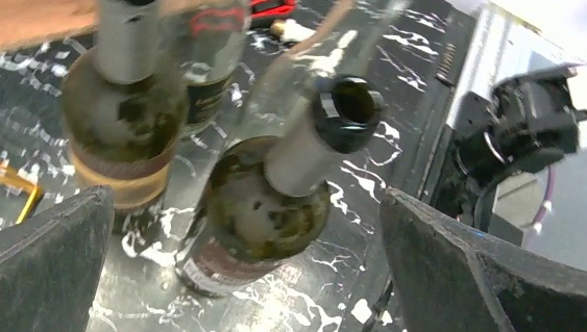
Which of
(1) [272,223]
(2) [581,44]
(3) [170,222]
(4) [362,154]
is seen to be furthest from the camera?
(2) [581,44]

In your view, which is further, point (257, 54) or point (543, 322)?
point (257, 54)

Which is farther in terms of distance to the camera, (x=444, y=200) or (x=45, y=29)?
(x=444, y=200)

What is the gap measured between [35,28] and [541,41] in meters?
0.705

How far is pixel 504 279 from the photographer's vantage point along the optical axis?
0.268 feet

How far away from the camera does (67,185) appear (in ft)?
1.307

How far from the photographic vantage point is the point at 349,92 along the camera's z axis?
17.5cm

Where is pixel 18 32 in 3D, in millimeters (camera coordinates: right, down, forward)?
(-279, -135, 425)

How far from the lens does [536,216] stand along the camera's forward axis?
1.855 feet

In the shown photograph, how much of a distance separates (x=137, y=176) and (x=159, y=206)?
0.503 feet

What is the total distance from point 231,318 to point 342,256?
129 millimetres

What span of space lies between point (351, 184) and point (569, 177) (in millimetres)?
312

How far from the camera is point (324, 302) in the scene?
0.442m

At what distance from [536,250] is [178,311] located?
0.411 m

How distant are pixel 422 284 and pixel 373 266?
1.213ft

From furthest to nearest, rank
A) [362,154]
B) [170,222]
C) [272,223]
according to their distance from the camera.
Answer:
[362,154], [170,222], [272,223]

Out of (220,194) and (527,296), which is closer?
(527,296)

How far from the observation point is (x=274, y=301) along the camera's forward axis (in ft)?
1.397

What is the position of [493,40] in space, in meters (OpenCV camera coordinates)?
(0.294, -0.187, 0.682)

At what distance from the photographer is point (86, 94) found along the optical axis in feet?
0.746

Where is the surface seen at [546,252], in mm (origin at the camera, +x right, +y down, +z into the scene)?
(292, 99, 554)

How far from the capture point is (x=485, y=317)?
0.088m

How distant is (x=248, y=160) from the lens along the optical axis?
0.240 m
